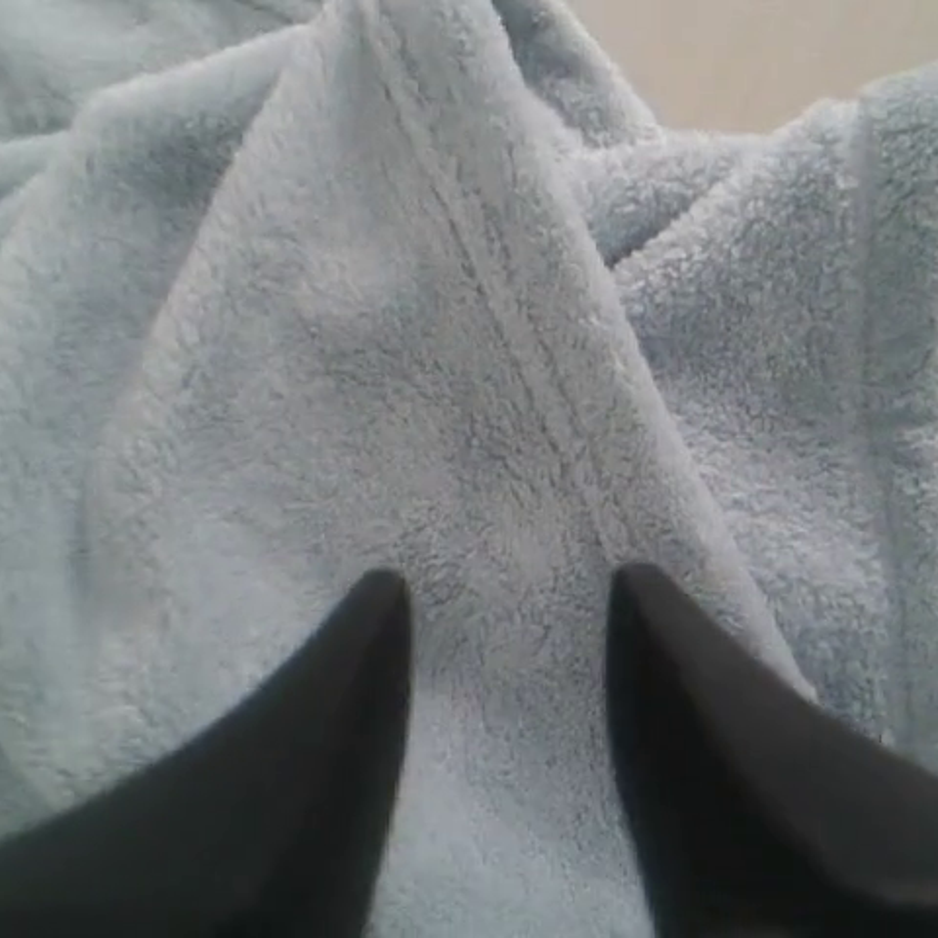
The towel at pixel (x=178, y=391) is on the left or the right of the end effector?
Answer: Hmm, left.
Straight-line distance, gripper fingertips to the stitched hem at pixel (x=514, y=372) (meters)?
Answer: 0.096 meters in a straight line.
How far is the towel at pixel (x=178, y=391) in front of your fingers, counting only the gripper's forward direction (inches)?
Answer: Estimated 3.7 inches.
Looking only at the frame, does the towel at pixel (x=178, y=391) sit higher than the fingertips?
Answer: Yes.
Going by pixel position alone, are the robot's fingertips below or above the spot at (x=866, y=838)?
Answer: In the photo, the robot's fingertips are above the spot at (x=866, y=838).
